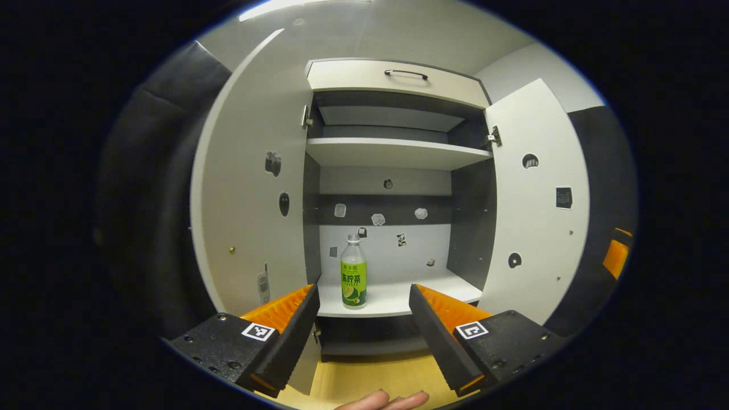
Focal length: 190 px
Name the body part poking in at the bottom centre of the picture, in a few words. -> A person's fingers
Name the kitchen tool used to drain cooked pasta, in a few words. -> A colander
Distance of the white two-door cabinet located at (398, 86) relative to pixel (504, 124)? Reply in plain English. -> Just about 28.5 centimetres.
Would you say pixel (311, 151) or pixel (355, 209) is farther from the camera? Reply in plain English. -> Pixel (355, 209) sits farther back.
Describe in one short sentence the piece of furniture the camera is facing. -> The camera is facing an open cabinet with white doors and shelves inside.
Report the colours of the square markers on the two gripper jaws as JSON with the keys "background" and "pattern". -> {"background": "white", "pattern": "black"}
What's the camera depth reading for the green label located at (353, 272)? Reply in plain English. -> Maybe 36.7 centimetres.
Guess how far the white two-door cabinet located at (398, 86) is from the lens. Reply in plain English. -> It's roughly 34.1 centimetres from the lens.
